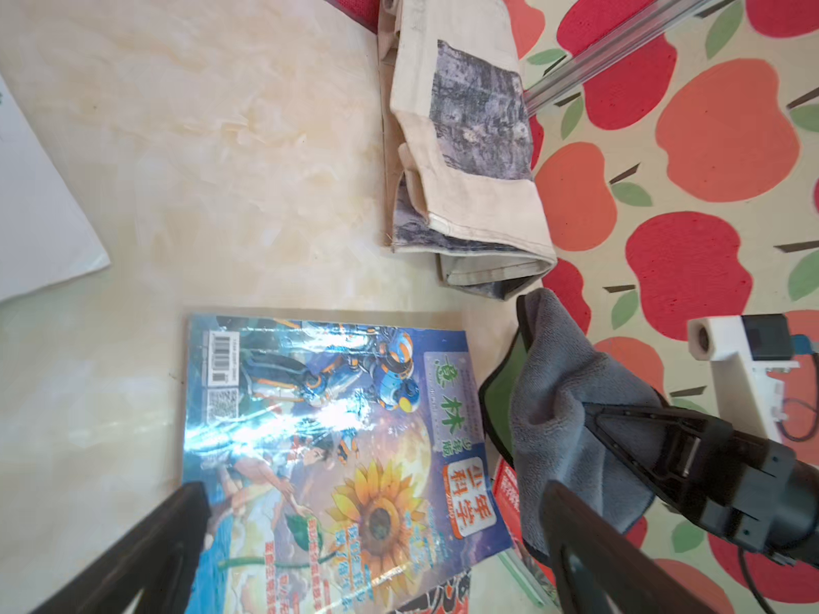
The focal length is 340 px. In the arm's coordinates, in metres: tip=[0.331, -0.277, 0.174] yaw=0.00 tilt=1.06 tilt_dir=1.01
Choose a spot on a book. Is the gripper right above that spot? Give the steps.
Book: at (333, 451)
Spot straight below the gripper: (199, 468)
Offset right in the picture ≈ 0.086 m
Offset up in the picture ≈ 0.007 m
Picture right, in the arm's axes = (cos(yaw), sin(yaw)) = (cos(0.00), sin(0.00)) = (1.000, 0.000)
Picture up, in the arm's axes = (-sin(yaw), cos(yaw)) = (0.000, 1.000)
Move = offset right × picture right + offset up × picture up = 0.086 × (1.000, 0.000) + 0.007 × (0.000, 1.000) = (0.086, 0.007) m
New position = tip + move = (0.331, -0.277) + (0.086, 0.007) = (0.417, -0.270) m
Length of the move = √(0.086² + 0.007²) = 0.086 m
Lined up (within 0.02 m)? 0.086 ≥ 0.02, so no
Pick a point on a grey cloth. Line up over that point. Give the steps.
Grey cloth: at (569, 376)
Spot straight below the gripper: (199, 468)
Offset right in the picture ≈ 0.238 m
Offset up in the picture ≈ 0.060 m
Picture right, in the arm's axes = (cos(yaw), sin(yaw)) = (cos(0.00), sin(0.00)) = (1.000, 0.000)
Picture up, in the arm's axes = (-sin(yaw), cos(yaw)) = (0.000, 1.000)
Move = offset right × picture right + offset up × picture up = 0.238 × (1.000, 0.000) + 0.060 × (0.000, 1.000) = (0.238, 0.060) m
New position = tip + move = (0.331, -0.277) + (0.238, 0.060) = (0.569, -0.217) m
Length of the move = √(0.238² + 0.060²) = 0.245 m
Lined up to begin with (within 0.02 m)? 0.245 ≥ 0.02, so no
